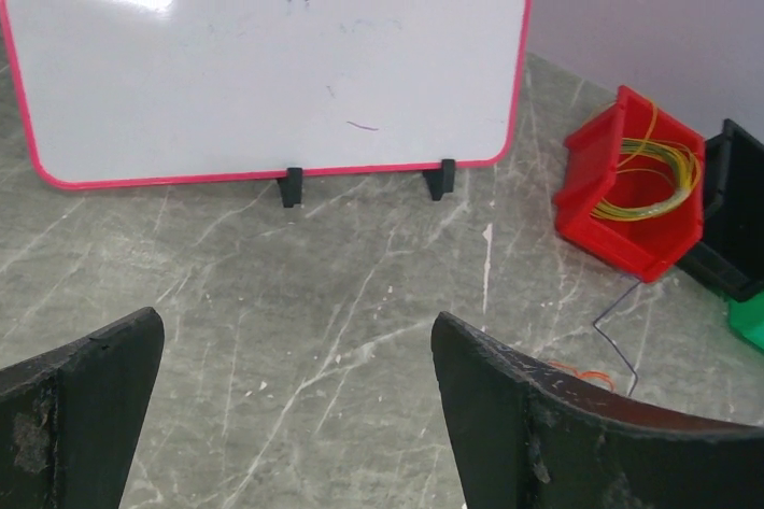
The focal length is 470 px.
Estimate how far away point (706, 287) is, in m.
0.559
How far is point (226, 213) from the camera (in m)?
0.403
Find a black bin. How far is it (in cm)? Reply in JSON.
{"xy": [729, 260], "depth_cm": 56.4}
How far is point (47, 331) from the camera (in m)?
0.333
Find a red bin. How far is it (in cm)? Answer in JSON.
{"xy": [639, 246], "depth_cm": 51.8}
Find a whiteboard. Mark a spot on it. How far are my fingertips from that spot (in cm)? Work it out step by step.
Where the fingertips would meet: pixel (294, 315), depth ≈ 14.9 cm
Whiteboard: pixel (180, 90), depth ≈ 35.8 cm
Ahead = object depth − fingertip depth = 35.8 − 14.9 = 20.9 cm
Right of the fingertips ≈ -9.7 cm
Down from the fingertips ≈ -14.9 cm
Distance = √(ahead² + right² + down²) = √(20.9² + (-9.7)² + (-14.9)²) = 27.4 cm
